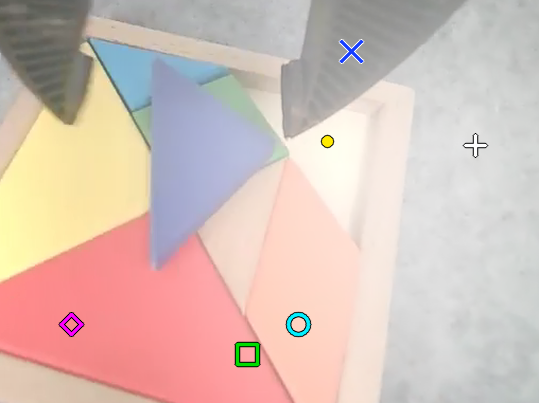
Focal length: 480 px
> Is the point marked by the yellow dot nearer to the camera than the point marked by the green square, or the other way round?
The point marked by the green square.
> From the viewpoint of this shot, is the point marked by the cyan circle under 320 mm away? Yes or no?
Yes.
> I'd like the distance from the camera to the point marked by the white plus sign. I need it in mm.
163 mm.
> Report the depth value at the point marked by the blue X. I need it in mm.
96 mm.
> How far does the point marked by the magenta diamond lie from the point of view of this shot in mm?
128 mm.
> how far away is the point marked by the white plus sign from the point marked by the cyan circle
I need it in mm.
86 mm.
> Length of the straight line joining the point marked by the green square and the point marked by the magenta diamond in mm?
48 mm.
